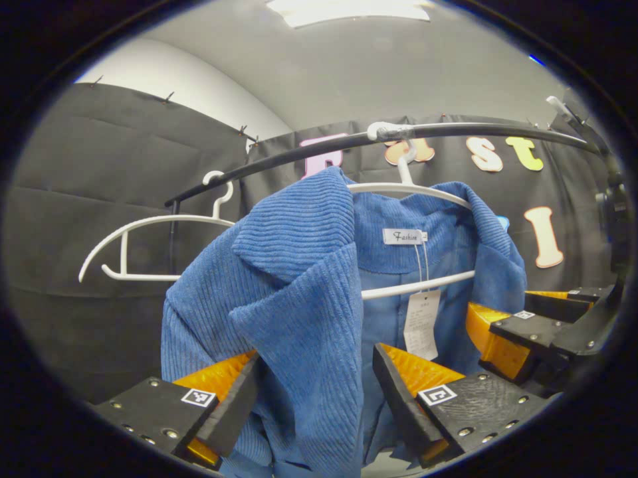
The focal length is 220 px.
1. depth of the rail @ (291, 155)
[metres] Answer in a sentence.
I'd say 0.268 metres.
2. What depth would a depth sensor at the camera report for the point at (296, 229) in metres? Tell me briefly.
Maybe 0.129 metres.
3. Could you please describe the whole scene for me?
A blue corduroy jacket hangs on a white hanger from a dark rail, with an empty white hanger to its left. Black and orange gripper parts with square printed markers reach in from the lower part of the view. Behind them are dark sheets decorated with colourful letters, below a pale ceiling with a bright light.
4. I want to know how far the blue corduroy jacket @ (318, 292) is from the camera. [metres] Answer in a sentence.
Its depth is about 0.107 metres.
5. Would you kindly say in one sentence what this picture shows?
The picture shows a blue corduroy jacket on a white hanger hanging from a dark rail, with black and orange gripper jaws in front of it.
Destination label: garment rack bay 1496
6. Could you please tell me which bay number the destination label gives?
The destination label gives bay 1496.
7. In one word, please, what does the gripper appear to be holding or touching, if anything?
Jacket
